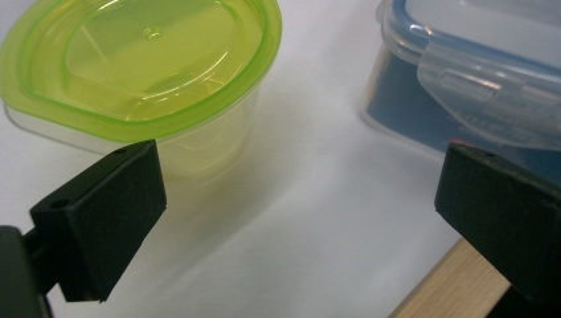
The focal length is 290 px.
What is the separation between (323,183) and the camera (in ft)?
0.49

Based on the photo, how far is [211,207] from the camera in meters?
0.14

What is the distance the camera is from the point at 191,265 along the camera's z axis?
12.6 cm

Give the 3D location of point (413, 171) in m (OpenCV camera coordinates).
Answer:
(0.072, 0.007, 0.155)

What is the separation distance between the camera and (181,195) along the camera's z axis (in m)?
0.14

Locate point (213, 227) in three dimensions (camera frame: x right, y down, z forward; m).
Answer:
(-0.031, 0.032, 0.135)

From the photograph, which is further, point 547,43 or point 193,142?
point 547,43

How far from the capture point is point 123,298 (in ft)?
0.39

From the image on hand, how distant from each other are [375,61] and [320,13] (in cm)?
6.2

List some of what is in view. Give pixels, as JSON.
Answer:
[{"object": "tub", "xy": [143, 73]}, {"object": "box", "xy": [476, 73]}]

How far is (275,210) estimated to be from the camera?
0.461 ft

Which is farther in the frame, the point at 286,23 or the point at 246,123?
the point at 286,23

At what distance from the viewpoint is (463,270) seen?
13.2 cm

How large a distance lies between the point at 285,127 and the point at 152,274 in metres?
0.10

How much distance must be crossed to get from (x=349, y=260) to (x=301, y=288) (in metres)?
0.03

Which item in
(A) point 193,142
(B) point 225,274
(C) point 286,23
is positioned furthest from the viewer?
(C) point 286,23

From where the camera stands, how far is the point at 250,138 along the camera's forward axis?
0.16 meters

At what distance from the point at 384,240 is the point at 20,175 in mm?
182
